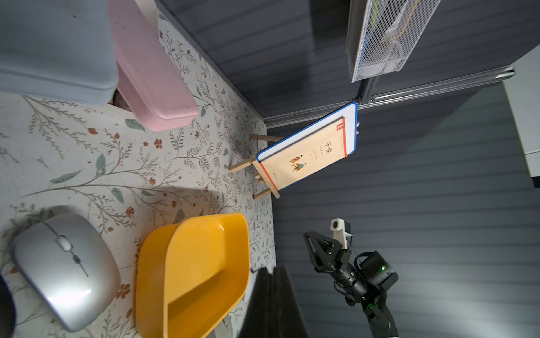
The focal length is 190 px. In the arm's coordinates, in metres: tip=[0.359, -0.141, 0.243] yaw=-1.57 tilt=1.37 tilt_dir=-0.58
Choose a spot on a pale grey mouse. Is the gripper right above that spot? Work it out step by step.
Pale grey mouse: at (60, 252)
Where the gripper would land: (39, 277)
Offset right in the picture ≈ 0.006 m
Offset up in the picture ≈ 0.018 m
Picture right, in the arm's axes = (cos(yaw), sin(yaw)) = (cos(-1.57), sin(-1.57)) = (0.001, -1.000)
Picture up, in the arm's axes = (-sin(yaw), cos(yaw)) = (1.000, 0.001)
Move = offset right × picture right + offset up × picture up = 0.006 × (0.001, -1.000) + 0.018 × (1.000, 0.001) = (0.018, -0.006) m
New position = tip + move = (0.359, -0.141) + (0.018, -0.006) = (0.377, -0.147) m
Length of the move = √(0.018² + (-0.006)²) = 0.019 m
Lined up (within 0.02 m)? 0.019 < 0.02, so yes
